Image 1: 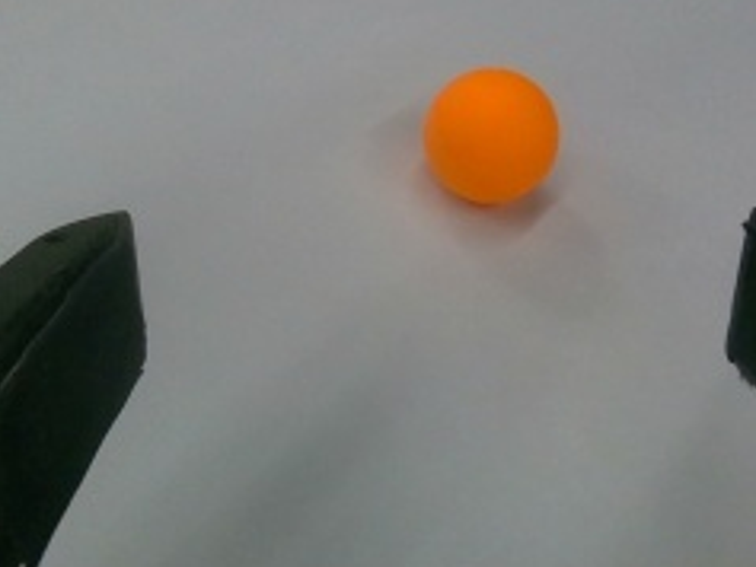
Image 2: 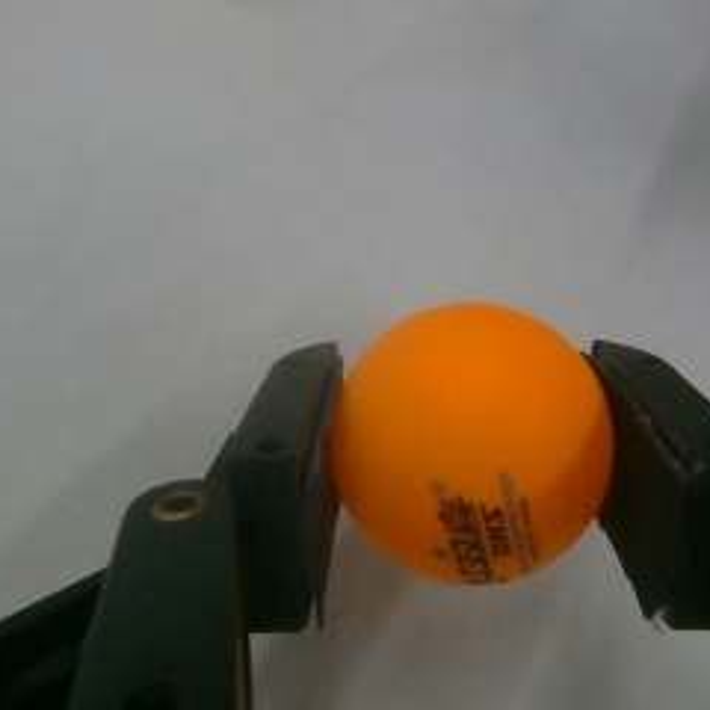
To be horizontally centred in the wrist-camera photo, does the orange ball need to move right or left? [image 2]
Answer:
Left.
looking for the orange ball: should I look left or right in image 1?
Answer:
Right.
